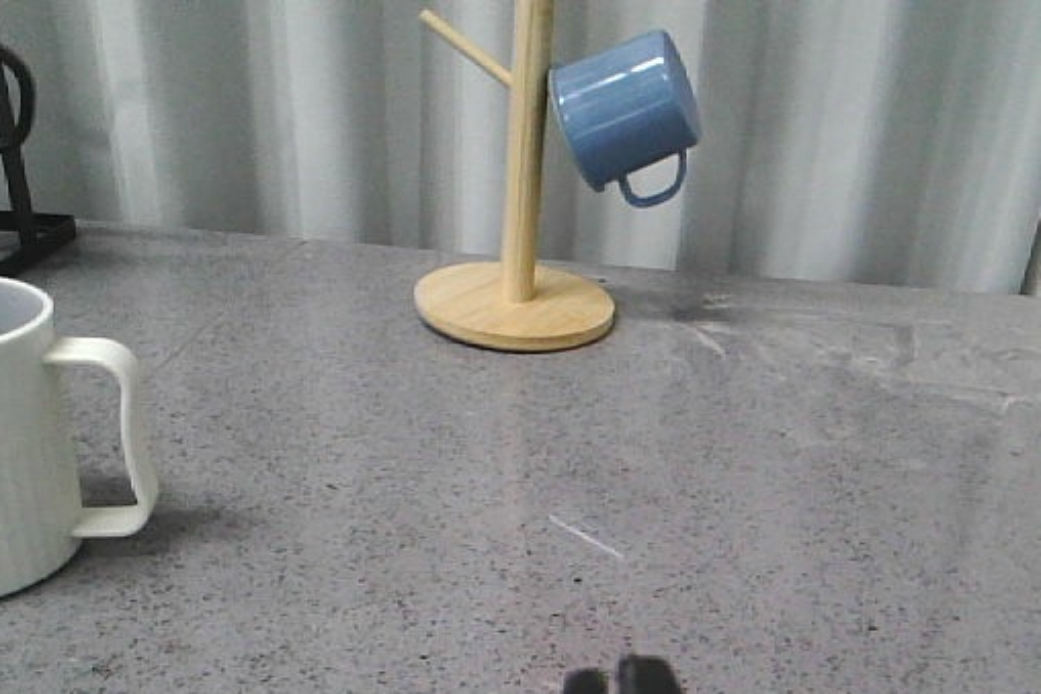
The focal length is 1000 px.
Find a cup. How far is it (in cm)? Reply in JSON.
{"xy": [626, 103], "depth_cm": 53.5}
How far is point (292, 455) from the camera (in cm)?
45.6
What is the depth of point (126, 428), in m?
0.35
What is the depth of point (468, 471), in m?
0.45
